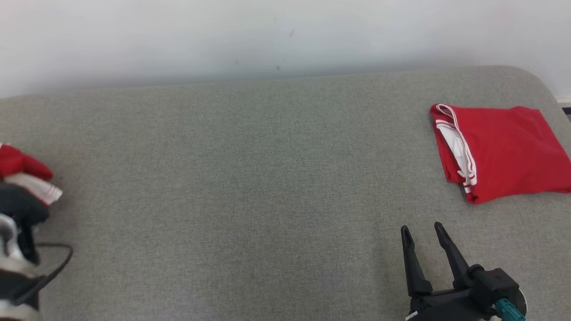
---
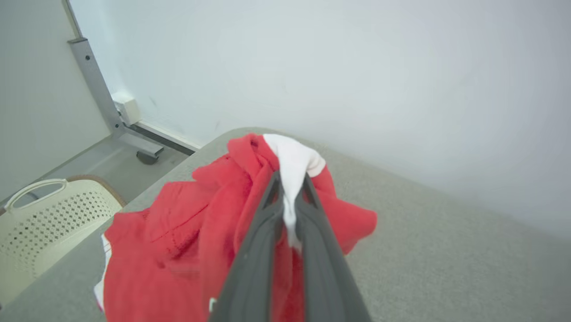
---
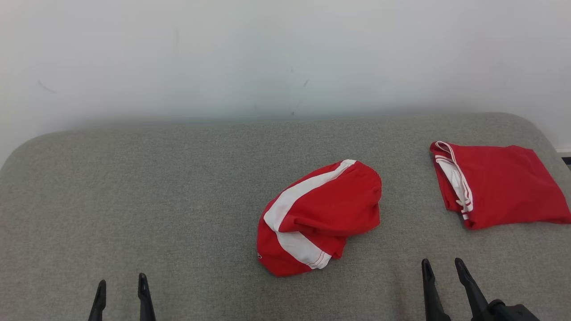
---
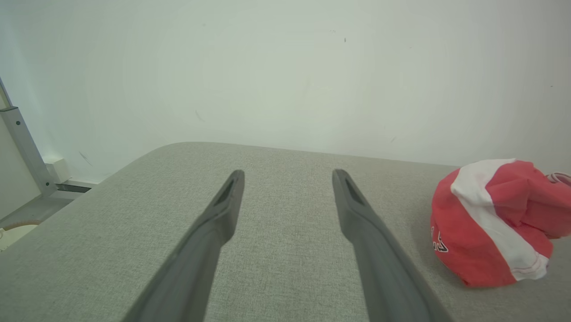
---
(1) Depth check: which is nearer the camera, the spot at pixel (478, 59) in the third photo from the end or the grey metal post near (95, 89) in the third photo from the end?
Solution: spot at pixel (478, 59) in the third photo from the end
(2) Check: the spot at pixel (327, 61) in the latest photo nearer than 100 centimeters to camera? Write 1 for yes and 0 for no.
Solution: 1
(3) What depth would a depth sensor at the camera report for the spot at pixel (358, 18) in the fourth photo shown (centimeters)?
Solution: 50.6
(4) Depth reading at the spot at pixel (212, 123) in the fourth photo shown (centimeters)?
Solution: 65.7
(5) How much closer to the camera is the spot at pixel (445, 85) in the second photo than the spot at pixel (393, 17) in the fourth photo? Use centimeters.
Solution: 14.5
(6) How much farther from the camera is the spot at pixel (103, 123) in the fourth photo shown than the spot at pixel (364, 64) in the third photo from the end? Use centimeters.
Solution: 30.6
